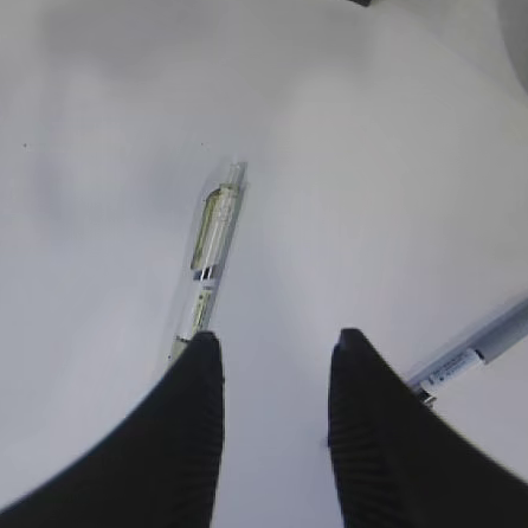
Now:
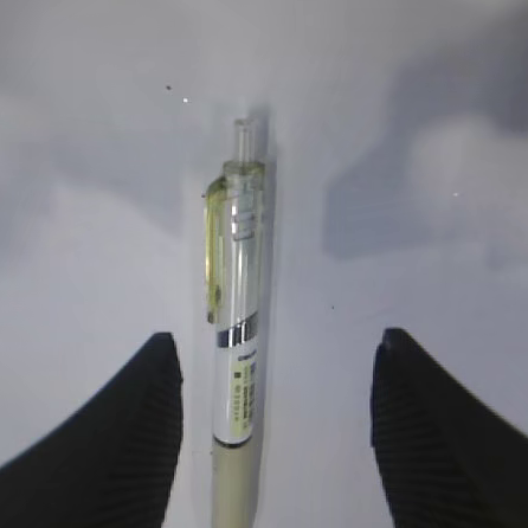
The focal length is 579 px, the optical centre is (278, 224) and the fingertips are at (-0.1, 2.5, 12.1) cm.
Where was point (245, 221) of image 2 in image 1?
[225, 212]
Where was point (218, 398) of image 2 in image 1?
[186, 310]
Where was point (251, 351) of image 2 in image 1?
[211, 285]
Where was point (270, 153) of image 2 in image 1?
[243, 183]
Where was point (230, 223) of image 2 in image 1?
[217, 212]
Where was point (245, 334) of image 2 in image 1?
[210, 274]
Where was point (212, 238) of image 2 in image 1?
[204, 223]
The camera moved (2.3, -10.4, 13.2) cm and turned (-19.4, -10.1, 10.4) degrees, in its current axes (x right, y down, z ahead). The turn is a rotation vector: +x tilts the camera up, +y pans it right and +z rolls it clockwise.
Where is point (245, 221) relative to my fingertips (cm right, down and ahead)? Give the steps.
Same point in image 1: (225, 212)
Lens distortion: small
With the camera's turn undone = (225, 212) rotated by (19.4, 10.1, -10.4) degrees = (307, 8)
Shift in y = 8 − 221 = -213 px
Pixels from centre = 8 − 224 = -216 px
Depth = (focal length × move down − pixels from centre × move ahead) ÷ shift = (579 × (-10.4) − (-216) × 13.2) ÷ (-213) = (-6021.6 − (-2851.2)) ÷ (-213) = -3170.4 ÷ (-213) = 14.9 cm
Right of the camera = (x − centre x) × depth ÷ focal length = (245 − 278) × 14.9 ÷ 579 = -0.8 cm
Down from the camera = (y − centre y) × depth ÷ focal length = (221 − 224) × 14.9 ÷ 579 = -0.1 cm
Offset = (right, down, depth) − fingertips = (-0.8, -0.1, 14.9) − (-0.1, 2.5, 12.1) = (-0.7, -2.6, 2.8) cm
Would closing now pinch that exact spot? no
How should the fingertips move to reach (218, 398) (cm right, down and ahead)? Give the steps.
Same point in image 1: (186, 310)
Lens distortion: small
With the camera's turn undone = (186, 310) rotated by (19.4, 10.1, -10.4) degrees = (288, 119)
Shift in y = 119 − 398 = -279 px
Pixels from centre = 119 − 224 = -105 px
Depth = (focal length × move down − pixels from centre × move ahead) ÷ shift = (579 × (-10.4) − (-105) × 13.2) ÷ (-279) = (-6021.6 − (-1386)) ÷ (-279) = -4635.6 ÷ (-279) = 16.6 cm
Right of the camera = (x − centre x) × depth ÷ focal length = (218 − 278) × 16.6 ÷ 579 = -1.7 cm
Down from the camera = (y − centre y) × depth ÷ focal length = (398 − 224) × 16.6 ÷ 579 = 5.0 cm
Offset = (right, down, depth) − fingertips = (-1.7, 5.0, 16.6) − (-0.1, 2.5, 12.1) = (-1.6, 2.5, 4.5) cm
Would closing now pinch that exact spot? no
